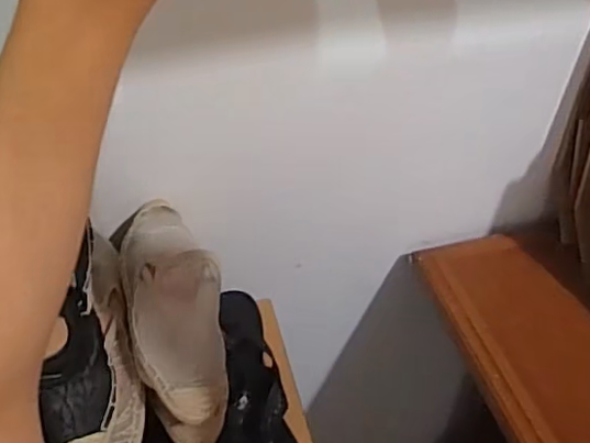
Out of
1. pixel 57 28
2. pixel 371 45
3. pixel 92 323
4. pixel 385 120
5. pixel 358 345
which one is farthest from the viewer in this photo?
pixel 358 345

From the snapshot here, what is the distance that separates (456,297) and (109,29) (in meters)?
0.754

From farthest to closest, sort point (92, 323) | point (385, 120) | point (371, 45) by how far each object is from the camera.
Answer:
point (385, 120) > point (371, 45) > point (92, 323)

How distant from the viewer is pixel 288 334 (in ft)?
3.328

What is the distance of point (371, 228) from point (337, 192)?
0.266 ft

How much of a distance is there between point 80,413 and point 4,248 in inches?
13.49

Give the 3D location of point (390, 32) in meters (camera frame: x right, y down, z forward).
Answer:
(0.104, -0.209, 0.738)

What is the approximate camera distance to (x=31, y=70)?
250 mm

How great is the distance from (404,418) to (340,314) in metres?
0.545

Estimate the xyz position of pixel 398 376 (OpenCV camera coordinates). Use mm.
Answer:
(226, 344, 1484)

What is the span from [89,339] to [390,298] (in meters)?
0.983

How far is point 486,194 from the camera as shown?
965mm

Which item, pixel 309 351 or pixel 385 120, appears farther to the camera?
pixel 309 351

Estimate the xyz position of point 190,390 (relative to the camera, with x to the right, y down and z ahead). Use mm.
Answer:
(-96, 156, 593)

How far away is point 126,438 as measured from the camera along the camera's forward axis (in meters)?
0.593

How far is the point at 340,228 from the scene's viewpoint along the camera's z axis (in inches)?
38.11

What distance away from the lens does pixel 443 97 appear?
84.8 cm

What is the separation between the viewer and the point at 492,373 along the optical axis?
826mm

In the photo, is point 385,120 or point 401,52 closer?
point 401,52

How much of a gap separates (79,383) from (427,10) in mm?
533

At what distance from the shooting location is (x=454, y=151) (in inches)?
36.04

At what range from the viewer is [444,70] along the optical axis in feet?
2.682

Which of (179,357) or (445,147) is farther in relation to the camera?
(445,147)
